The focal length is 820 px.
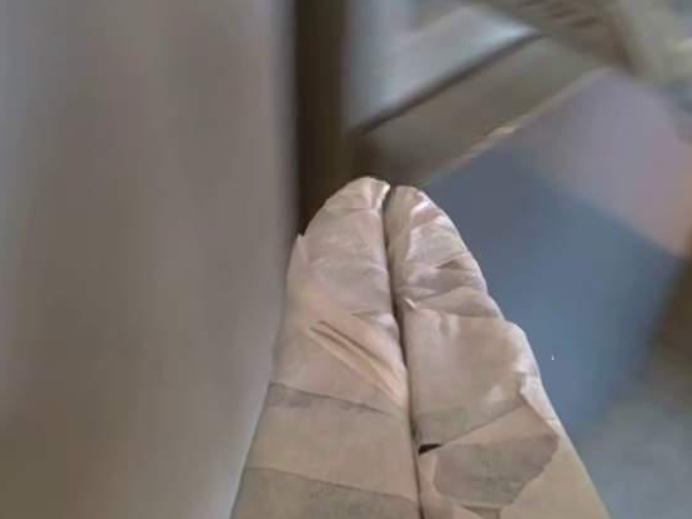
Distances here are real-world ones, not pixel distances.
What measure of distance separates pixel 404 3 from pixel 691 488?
1.016 meters

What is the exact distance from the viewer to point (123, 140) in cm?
42.7

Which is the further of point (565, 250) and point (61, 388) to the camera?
point (565, 250)

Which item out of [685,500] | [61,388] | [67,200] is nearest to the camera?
[67,200]

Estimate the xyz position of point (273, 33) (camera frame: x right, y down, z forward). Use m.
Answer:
(-0.043, -0.128, 0.464)

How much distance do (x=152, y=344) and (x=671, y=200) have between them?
63.9cm

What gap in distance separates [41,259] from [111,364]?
0.376 feet

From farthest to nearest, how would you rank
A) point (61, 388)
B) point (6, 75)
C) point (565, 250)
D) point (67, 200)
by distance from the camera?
1. point (565, 250)
2. point (61, 388)
3. point (67, 200)
4. point (6, 75)

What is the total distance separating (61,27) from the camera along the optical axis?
1.192 feet

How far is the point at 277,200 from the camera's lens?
555 millimetres

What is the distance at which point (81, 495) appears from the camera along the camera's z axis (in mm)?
579

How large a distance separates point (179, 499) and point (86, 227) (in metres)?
0.328

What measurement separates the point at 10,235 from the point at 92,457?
217 millimetres

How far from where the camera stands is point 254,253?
22.40 inches

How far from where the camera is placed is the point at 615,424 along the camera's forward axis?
1.325m

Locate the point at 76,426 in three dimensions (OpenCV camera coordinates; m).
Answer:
(-0.177, 0.108, 0.530)

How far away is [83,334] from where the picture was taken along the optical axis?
486mm

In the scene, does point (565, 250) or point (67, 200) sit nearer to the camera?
point (67, 200)

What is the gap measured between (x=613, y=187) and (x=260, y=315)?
0.355 meters

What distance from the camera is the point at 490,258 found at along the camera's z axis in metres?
0.646

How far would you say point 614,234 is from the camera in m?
0.840

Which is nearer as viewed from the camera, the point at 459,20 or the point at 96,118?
the point at 96,118

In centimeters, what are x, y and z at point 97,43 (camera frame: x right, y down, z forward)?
(-11.8, -10.2, 38.2)
